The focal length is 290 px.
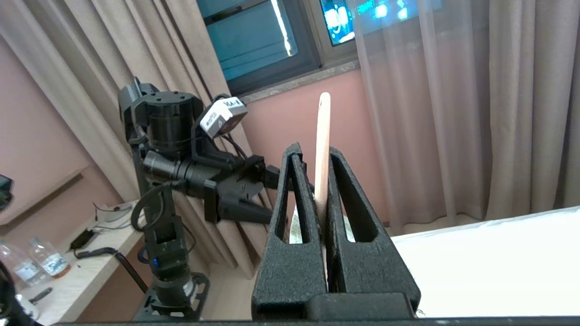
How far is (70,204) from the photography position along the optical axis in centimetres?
148.7

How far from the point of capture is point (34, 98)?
1.444 metres

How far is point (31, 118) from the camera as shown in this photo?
1411 mm

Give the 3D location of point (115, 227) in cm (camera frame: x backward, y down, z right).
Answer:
(-140.7, 30.5, -84.7)

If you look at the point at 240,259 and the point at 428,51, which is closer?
the point at 428,51

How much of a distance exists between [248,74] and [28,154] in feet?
3.655

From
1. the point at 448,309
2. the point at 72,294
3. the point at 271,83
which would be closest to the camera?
the point at 448,309

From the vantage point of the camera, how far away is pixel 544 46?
1282 mm

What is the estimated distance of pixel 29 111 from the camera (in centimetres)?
140.6

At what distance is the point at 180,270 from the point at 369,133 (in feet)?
4.001

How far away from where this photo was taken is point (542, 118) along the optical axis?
1386 mm

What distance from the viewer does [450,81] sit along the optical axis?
1418mm

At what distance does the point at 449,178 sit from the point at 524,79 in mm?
589

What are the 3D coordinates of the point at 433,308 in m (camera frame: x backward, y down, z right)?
(-0.764, 0.381, 0.378)

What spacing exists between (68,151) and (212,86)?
0.871m

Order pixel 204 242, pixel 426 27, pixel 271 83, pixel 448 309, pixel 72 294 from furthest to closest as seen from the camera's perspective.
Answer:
pixel 204 242, pixel 271 83, pixel 426 27, pixel 72 294, pixel 448 309

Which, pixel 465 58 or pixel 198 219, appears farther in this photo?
pixel 198 219

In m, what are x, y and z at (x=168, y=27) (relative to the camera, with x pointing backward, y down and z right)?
(-1.279, -0.600, -0.536)

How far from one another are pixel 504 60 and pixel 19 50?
226.5 cm

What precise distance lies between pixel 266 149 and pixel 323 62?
57.3 cm

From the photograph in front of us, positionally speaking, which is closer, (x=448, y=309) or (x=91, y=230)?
(x=448, y=309)

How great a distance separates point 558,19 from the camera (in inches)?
47.43

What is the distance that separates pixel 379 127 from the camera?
1502 mm
